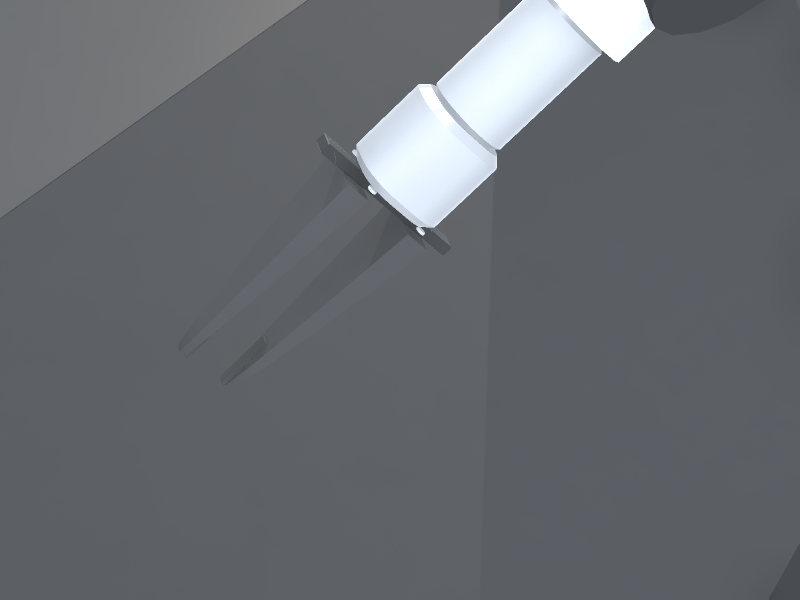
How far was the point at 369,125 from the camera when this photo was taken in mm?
1379

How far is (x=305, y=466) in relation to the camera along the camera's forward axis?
127.9 cm

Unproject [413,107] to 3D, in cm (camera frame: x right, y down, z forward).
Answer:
(0.6, -9.0, 93.4)

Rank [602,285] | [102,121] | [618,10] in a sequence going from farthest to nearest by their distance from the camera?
[102,121] > [602,285] > [618,10]

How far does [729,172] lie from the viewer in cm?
135.9

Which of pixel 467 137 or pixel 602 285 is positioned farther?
pixel 602 285

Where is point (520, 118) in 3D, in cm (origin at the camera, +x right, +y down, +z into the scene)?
(5.6, -8.4, 93.0)

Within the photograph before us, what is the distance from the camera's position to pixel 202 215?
4.439 ft

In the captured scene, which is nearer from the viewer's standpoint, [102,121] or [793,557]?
[793,557]

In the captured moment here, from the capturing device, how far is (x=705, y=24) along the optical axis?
0.927 meters

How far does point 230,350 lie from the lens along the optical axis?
1312 millimetres

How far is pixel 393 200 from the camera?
934mm

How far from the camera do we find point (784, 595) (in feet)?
3.869

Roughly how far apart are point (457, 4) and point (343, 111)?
117 millimetres

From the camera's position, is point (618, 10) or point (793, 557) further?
point (793, 557)

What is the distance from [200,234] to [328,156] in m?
0.426

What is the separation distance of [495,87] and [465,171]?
42 mm

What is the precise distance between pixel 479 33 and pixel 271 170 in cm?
17.9

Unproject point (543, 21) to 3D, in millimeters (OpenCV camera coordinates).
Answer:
(65, -127, 913)

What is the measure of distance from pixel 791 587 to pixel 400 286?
1.094 ft

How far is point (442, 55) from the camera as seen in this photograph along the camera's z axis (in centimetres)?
140.1

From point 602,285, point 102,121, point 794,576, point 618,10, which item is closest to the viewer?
point 618,10

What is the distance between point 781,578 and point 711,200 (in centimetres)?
28.2
